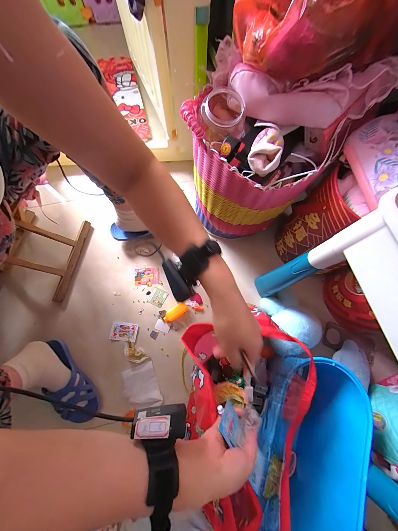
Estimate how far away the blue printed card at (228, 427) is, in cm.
31.8
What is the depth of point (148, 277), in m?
0.68
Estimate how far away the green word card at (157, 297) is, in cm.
66.7
